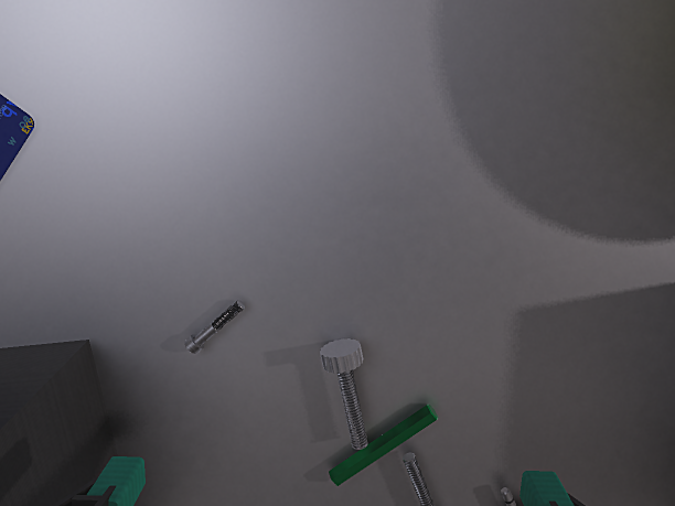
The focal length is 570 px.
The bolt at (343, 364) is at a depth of 19.2 cm.
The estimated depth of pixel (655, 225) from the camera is 19.3 cm.
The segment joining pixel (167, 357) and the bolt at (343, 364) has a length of 6.5 cm.
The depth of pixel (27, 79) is 18.0 cm.
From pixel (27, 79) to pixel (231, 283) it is 9.1 cm.
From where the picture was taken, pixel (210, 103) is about 18.2 cm away.
